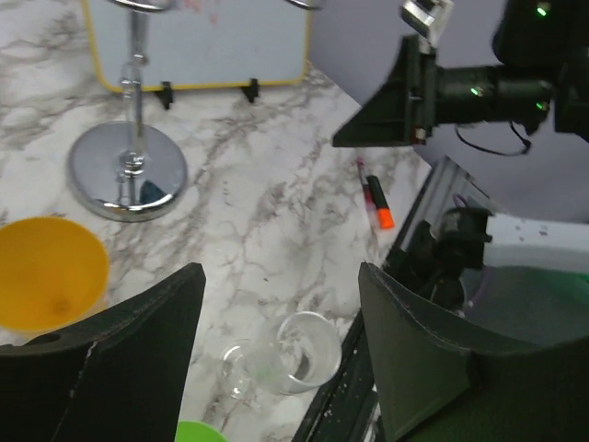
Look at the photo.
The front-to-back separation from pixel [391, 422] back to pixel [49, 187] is 33.1 centimeters.
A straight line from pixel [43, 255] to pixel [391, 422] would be 29.3 centimeters long.
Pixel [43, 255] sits 28.2 centimeters from the camera.
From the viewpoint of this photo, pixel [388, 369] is 10.1 centimeters away.
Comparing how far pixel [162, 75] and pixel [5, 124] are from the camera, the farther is pixel [162, 75].
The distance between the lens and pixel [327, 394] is 46.3 centimeters.
